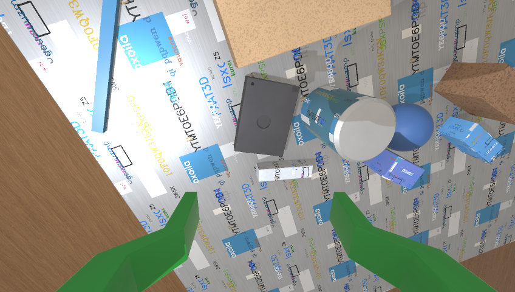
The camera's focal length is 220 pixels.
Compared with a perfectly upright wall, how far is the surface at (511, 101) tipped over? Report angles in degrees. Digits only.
90
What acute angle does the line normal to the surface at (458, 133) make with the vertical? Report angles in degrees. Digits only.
90
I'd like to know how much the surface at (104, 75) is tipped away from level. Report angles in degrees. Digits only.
0
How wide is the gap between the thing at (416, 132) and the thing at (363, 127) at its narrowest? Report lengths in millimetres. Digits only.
43
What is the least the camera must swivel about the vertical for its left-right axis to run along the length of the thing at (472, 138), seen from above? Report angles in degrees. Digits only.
32
